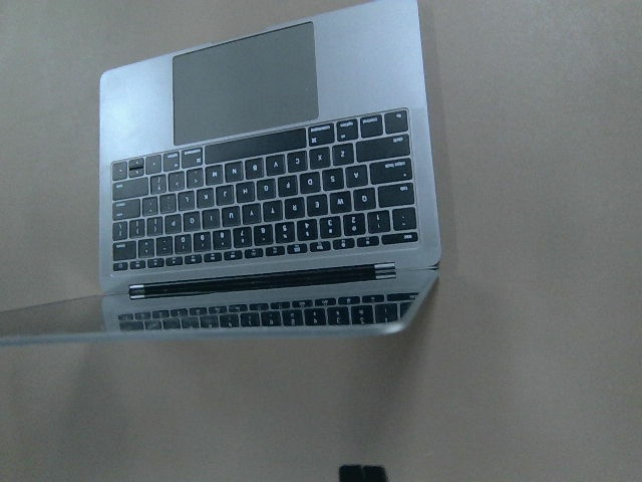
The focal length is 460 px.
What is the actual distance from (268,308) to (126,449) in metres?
0.281

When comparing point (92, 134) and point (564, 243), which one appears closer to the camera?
point (564, 243)

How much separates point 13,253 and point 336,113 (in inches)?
14.25

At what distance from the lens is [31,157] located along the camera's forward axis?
0.478 m

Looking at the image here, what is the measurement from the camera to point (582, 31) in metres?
0.324

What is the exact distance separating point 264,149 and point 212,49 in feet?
0.359

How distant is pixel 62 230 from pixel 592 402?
471 mm

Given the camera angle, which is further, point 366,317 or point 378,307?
point 378,307

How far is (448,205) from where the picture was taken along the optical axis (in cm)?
34.0

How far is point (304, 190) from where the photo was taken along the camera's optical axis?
0.367 metres

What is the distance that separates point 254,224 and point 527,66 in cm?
23.6

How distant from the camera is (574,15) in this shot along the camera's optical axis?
0.327m

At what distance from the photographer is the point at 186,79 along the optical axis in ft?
1.365

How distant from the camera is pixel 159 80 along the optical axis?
425 mm

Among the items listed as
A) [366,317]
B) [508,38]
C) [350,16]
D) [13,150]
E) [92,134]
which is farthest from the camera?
[13,150]

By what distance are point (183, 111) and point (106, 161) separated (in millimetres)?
91

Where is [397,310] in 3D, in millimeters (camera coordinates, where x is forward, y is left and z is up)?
(164, -27, -25)

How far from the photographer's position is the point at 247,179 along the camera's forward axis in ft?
1.261

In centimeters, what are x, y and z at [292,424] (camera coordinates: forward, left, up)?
(36.1, 2.3, -14.4)

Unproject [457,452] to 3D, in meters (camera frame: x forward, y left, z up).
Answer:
(0.322, -0.094, -0.148)

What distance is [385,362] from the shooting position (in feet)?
1.128

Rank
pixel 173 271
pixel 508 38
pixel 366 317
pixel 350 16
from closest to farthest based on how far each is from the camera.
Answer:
pixel 366 317, pixel 508 38, pixel 350 16, pixel 173 271

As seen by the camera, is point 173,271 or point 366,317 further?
point 173,271
